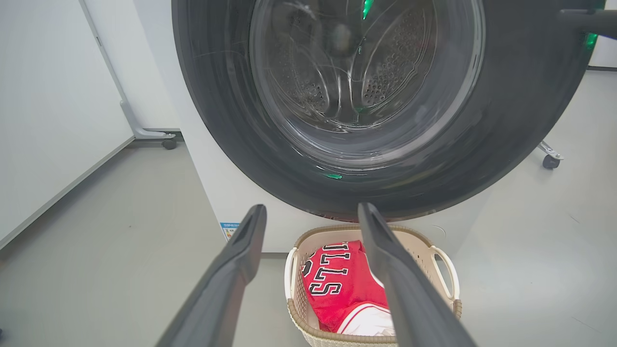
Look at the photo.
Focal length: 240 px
depth at the door at column 311, row 209 - 45.0 centimetres
distance from camera to the white panel at column 138, row 64 - 86.2 centimetres
pixel column 504, row 260 distance from lens - 58.5 centimetres
pixel column 508, row 199 range from camera - 76.4 centimetres
which farther pixel column 70, row 55 vs pixel column 359, row 154 - pixel column 70, row 55
the door at column 311, row 209–the white panel at column 138, row 64 distance - 90.1 centimetres
